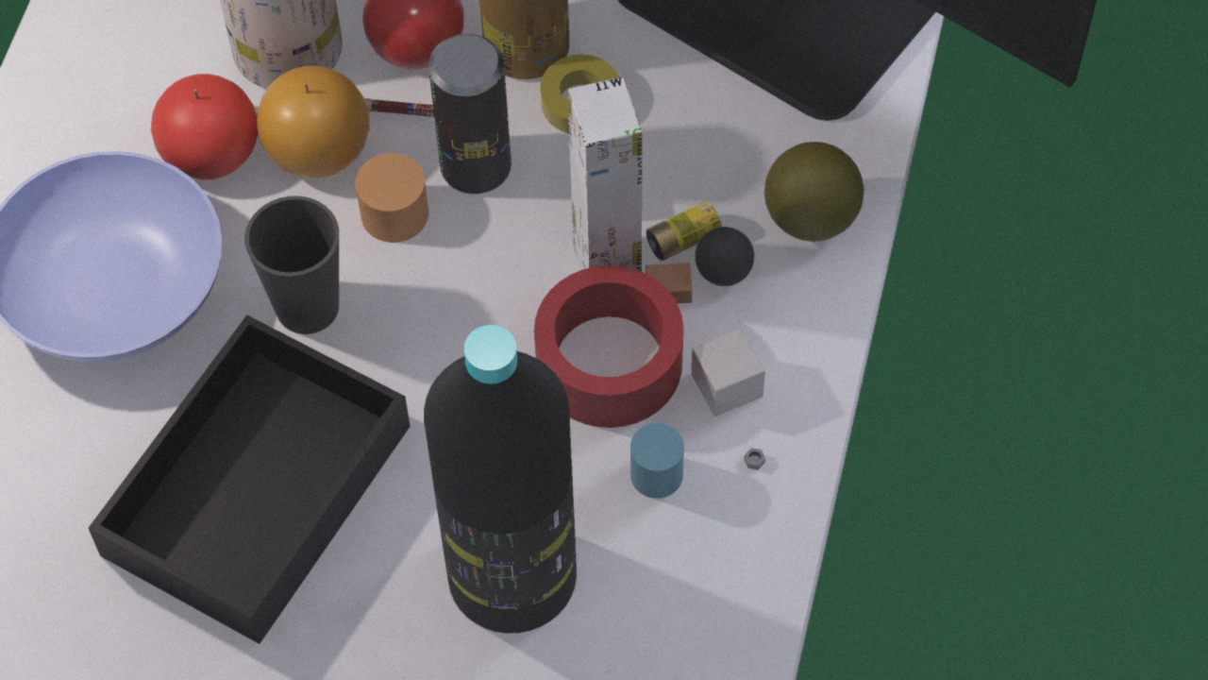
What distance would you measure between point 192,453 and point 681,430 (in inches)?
13.49

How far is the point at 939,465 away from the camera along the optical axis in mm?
2771

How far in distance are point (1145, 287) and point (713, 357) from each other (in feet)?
4.05

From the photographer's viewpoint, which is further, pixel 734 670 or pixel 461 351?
pixel 461 351

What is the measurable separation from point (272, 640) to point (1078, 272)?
1.43 meters

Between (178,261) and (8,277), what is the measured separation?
0.399 feet

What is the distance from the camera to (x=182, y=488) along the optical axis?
1765 millimetres

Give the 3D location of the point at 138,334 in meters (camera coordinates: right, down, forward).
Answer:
(-0.333, -0.004, 1.822)

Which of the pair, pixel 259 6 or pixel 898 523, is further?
pixel 898 523

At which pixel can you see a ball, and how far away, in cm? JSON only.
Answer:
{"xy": [813, 191], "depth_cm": 180.6}

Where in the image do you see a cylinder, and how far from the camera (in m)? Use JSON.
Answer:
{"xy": [392, 197], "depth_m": 1.835}

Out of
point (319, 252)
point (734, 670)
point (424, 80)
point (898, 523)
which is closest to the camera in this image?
point (734, 670)

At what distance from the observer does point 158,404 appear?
70.92 inches

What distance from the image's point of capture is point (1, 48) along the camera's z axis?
120.55 inches

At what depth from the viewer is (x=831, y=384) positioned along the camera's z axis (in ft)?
5.92

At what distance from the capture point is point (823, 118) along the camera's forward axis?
1912mm

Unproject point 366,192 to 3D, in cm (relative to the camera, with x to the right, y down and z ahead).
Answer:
(-17.1, -10.7, 183.8)

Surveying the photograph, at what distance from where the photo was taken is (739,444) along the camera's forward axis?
1.78 m

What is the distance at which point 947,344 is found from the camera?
284.6 centimetres
